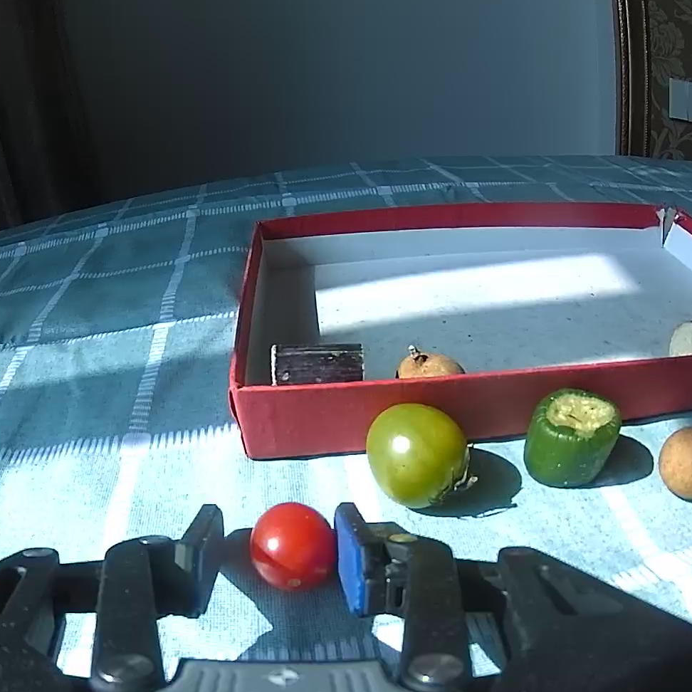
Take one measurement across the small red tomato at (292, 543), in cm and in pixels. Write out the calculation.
Actual span ≈ 2.5 cm
Edges: (292, 502), (292, 591)
Span in the image = 591 - 502 = 89 px
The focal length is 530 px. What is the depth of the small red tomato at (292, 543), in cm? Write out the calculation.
Depth = focal length * actual span / span in the image = 530 * 2.5 / 89 = 14.9 cm
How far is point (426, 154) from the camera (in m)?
1.057
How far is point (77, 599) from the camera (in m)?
0.089
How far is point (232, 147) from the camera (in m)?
1.124
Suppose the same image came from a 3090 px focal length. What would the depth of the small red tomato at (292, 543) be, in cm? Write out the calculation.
Depth = focal length * actual span / span in the image = 3090 * 2.5 / 89 = 86.8 cm
